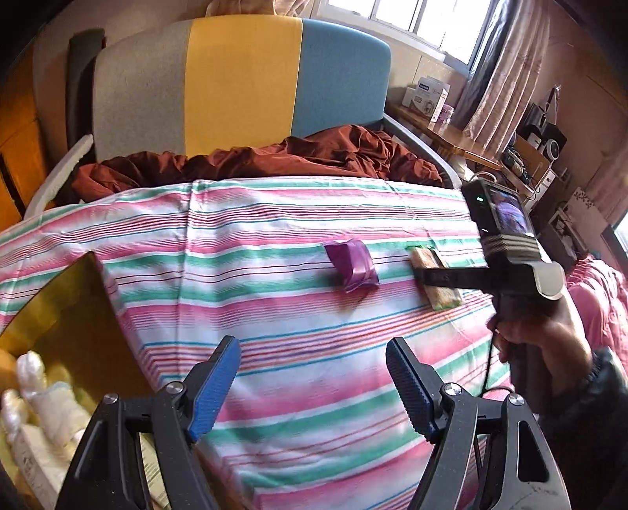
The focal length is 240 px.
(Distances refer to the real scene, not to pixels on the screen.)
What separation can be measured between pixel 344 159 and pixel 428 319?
1.266ft

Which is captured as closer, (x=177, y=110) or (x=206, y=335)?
(x=206, y=335)

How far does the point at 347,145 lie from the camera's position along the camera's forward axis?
1.623 feet

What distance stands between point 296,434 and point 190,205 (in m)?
0.291

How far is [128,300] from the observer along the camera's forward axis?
196 mm

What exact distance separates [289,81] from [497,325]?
0.857 metres

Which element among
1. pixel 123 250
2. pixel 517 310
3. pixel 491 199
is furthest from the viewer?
pixel 123 250

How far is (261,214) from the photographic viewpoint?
300 mm

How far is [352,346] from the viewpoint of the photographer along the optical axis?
221mm

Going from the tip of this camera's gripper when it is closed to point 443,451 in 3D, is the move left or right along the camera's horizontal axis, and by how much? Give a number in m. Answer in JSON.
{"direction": "right", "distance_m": 0.036}

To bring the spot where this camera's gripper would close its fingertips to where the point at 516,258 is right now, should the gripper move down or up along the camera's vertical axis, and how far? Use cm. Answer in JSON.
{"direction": "up", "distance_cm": 4.7}

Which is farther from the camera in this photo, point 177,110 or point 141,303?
point 177,110

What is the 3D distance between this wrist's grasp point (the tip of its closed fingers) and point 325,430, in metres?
0.102

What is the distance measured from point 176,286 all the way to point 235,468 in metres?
0.179

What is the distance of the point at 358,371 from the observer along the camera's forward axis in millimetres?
207

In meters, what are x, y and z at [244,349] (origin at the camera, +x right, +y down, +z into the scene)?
(-0.060, 0.066, 0.200)

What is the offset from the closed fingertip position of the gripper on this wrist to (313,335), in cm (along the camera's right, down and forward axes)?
(0.1, 2.2, 9.0)

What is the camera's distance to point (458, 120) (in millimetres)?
1133

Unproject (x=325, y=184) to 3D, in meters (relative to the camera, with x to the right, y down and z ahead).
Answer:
(0.021, -0.148, 0.376)

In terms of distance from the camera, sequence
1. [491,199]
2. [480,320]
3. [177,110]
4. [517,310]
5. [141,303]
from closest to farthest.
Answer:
[517,310] → [491,199] → [141,303] → [480,320] → [177,110]

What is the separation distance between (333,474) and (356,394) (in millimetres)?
77

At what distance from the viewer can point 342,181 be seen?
39.2cm

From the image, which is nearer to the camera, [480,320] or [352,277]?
[352,277]

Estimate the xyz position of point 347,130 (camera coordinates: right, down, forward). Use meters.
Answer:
(0.085, -0.349, 0.508)

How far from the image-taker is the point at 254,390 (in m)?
0.180

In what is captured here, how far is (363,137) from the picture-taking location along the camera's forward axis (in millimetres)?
523

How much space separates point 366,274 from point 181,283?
19.3 cm
